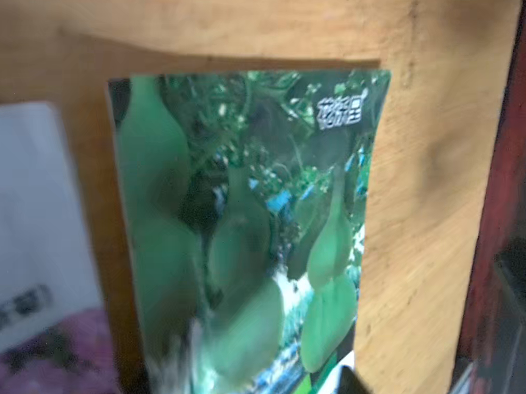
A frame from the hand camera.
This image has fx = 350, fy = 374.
Advance the TCP 5 centimeters along its approach direction: would it remain short of the gourd seed packet at (248, 221)?
no

In the wrist view, how should the gripper be shifted to sit in line with the gourd seed packet at (248, 221)? [cm] Just the number. Use signs: + is right and up.
[+0.2, +3.4]

